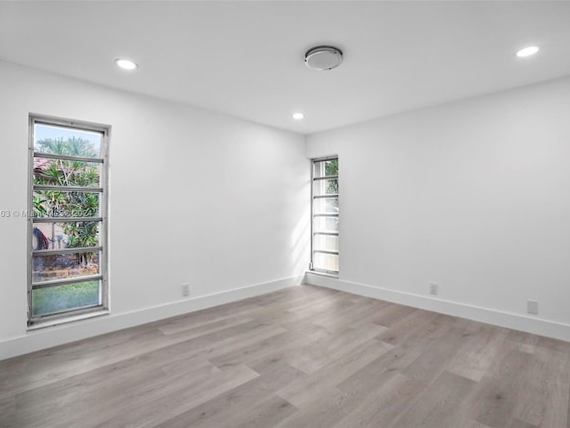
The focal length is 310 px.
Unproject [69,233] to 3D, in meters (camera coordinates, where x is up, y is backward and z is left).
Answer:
(-0.20, -3.17, 2.22)

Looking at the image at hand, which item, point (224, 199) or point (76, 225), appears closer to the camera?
point (76, 225)

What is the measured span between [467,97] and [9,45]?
4.51 metres

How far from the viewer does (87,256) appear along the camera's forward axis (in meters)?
3.28

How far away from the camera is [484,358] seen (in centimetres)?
267

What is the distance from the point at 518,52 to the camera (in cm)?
259

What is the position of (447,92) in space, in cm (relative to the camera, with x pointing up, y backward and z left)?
(137, -348, -184)

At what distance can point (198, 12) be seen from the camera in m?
2.08

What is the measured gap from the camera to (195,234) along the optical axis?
12.9ft

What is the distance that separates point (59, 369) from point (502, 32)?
4333 mm

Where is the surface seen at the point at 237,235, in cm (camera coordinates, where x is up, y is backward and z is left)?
(-31, -440, 68)

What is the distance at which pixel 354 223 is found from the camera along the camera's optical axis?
15.7 ft

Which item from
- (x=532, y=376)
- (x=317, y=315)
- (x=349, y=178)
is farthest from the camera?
(x=349, y=178)

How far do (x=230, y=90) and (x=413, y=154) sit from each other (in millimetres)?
2508

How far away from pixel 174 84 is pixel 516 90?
12.0ft

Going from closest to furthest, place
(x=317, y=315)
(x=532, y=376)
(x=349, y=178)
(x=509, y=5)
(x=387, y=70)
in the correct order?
(x=509, y=5) < (x=532, y=376) < (x=387, y=70) < (x=317, y=315) < (x=349, y=178)

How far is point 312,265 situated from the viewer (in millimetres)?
5532

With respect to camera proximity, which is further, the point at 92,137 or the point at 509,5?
the point at 92,137

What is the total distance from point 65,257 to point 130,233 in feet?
2.09

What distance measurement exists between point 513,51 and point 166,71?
3.07m

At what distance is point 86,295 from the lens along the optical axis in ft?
10.7

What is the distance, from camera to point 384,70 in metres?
2.93

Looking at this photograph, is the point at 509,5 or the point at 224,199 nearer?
the point at 509,5
